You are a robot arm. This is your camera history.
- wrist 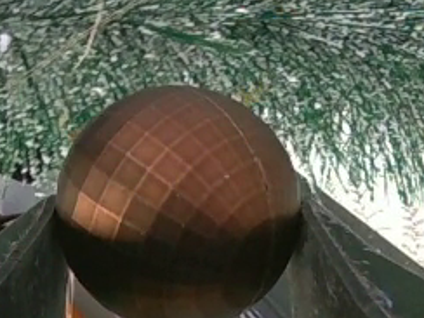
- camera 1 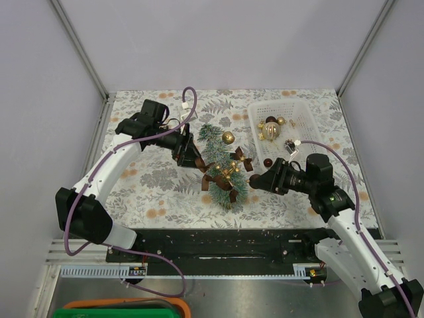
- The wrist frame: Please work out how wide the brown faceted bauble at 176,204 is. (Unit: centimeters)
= 5
